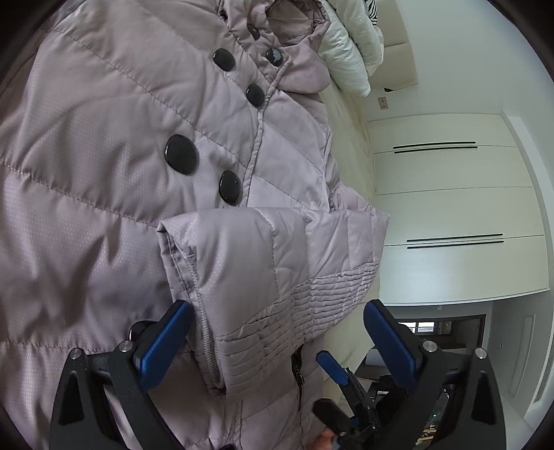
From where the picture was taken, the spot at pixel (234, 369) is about 0.099m away.
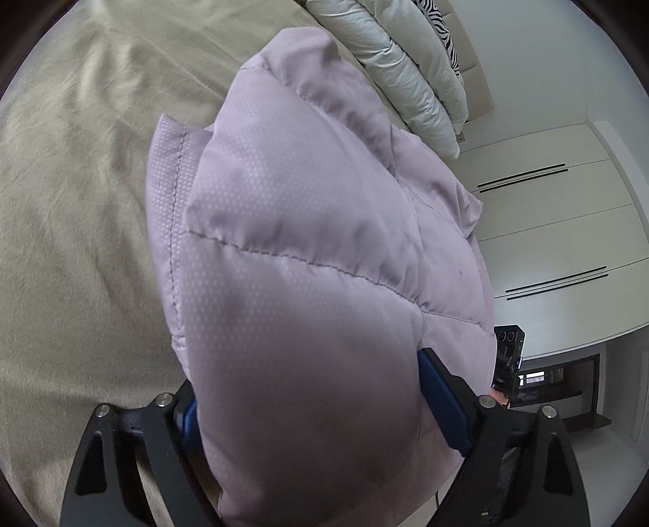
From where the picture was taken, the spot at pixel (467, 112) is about 0.610m away.
